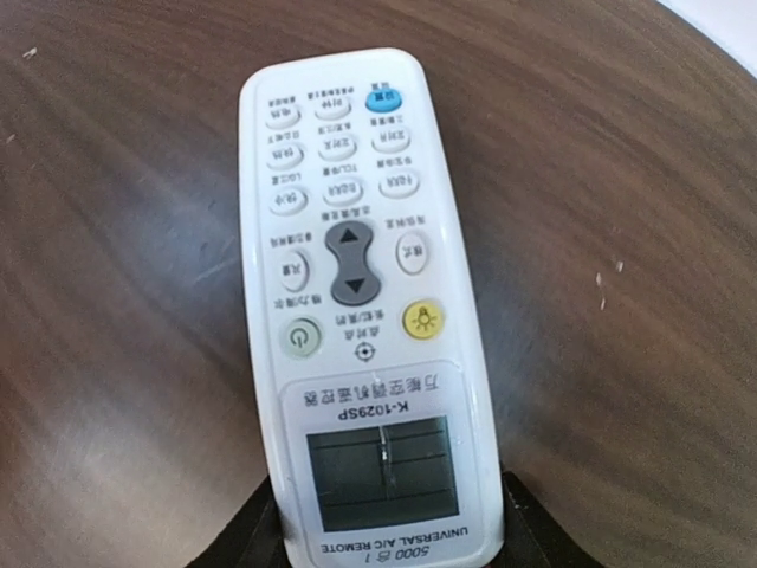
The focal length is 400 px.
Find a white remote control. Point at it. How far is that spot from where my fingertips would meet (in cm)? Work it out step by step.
Where the fingertips would meet: pixel (390, 496), depth ≈ 9.2 cm
White remote control: pixel (371, 385), depth ≈ 7.8 cm
Ahead = object depth - fingertip depth = 7.8 - 9.2 = -1.4 cm
Right of the fingertips ≈ -0.4 cm
Down from the fingertips ≈ -3.4 cm
Total distance = sqrt(ahead^2 + right^2 + down^2) = sqrt((-1.4)^2 + (-0.4)^2 + (-3.4)^2) = 3.7 cm
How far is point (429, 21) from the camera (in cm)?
12.2
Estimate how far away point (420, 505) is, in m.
0.073
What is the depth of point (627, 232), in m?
0.109
